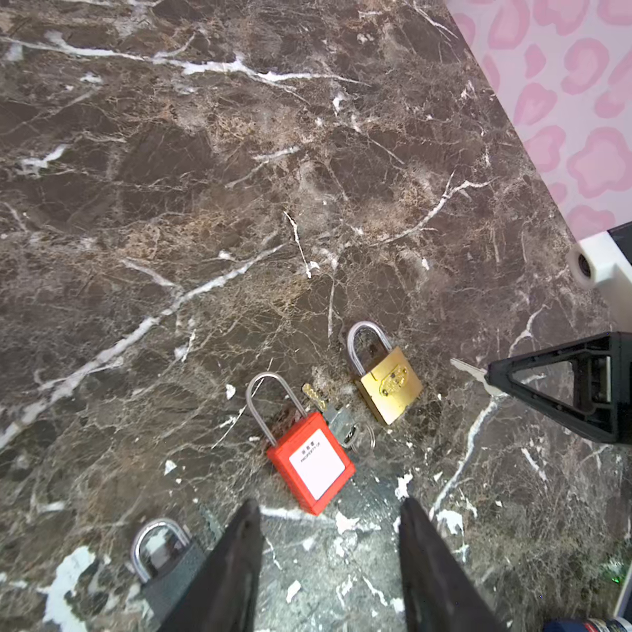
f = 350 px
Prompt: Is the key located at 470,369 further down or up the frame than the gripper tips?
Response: Up.

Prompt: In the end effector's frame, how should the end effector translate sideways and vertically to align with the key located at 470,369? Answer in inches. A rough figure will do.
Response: 5 in to the right, 4 in down.

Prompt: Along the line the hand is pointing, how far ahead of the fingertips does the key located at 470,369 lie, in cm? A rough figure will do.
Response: 22 cm.

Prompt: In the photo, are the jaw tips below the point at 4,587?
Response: No.

